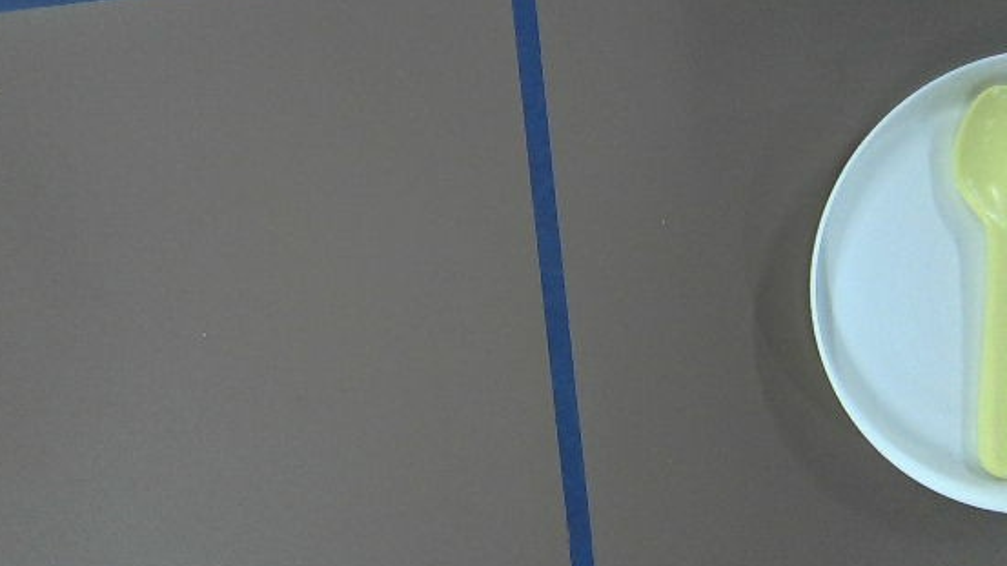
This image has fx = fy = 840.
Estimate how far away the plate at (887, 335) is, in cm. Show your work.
Real size ≈ 15.7 cm
Edges: (908, 97), (908, 475)
Size in pixels = 475 − 97 = 378 px
Depth = focal length × real size / size in pixels = 840 × 15.7 / 378 = 34.9 cm
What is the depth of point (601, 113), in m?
0.361
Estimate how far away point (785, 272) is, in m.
0.364
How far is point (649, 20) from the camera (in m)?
0.358
